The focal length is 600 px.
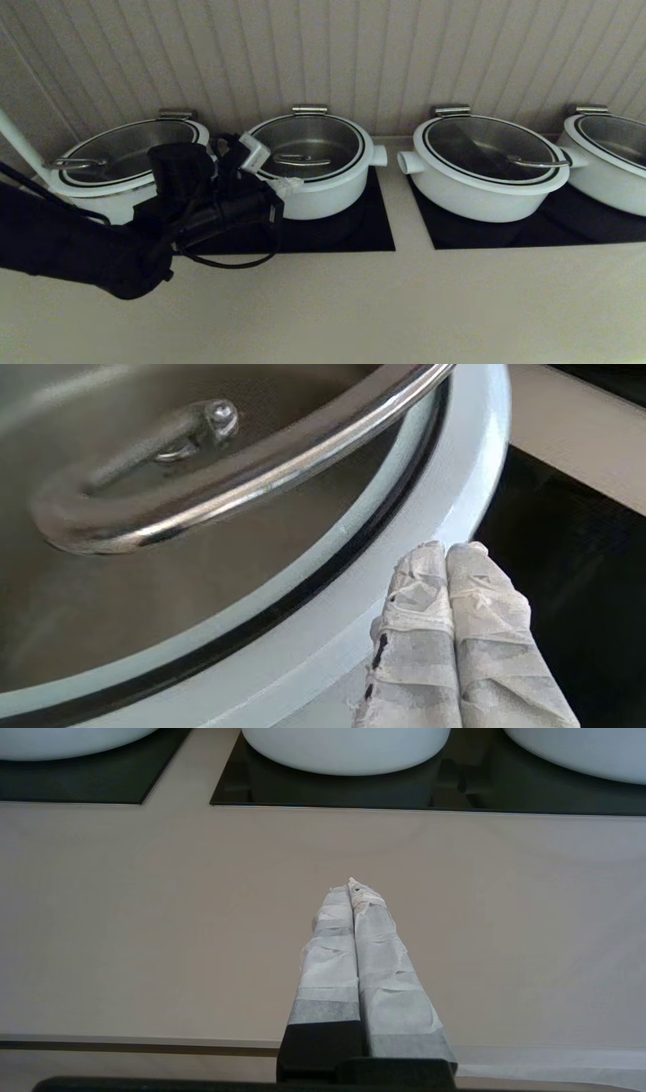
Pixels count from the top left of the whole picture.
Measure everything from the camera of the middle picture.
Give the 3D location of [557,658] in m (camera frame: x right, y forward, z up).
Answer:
(0.116, 0.278, -0.055)

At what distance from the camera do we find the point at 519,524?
1.104 ft

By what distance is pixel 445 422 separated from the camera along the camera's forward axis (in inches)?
8.05

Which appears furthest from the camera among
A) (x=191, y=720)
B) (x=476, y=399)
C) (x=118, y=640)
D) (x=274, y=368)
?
(x=274, y=368)

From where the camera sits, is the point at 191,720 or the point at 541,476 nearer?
the point at 191,720

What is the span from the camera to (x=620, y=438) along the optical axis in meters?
0.366

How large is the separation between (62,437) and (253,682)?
0.927ft

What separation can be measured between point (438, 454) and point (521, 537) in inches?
6.17

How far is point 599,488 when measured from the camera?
0.343 metres

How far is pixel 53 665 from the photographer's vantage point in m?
0.310

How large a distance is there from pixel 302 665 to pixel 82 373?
0.977ft

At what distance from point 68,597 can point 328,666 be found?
0.742 ft

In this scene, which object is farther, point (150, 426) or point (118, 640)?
point (150, 426)

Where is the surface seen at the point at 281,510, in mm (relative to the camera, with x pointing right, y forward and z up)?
(-22, 352, 20)

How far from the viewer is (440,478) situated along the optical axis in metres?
0.188

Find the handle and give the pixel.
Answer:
(248, 459)

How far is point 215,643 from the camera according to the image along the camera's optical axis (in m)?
0.161

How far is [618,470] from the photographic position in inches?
13.73
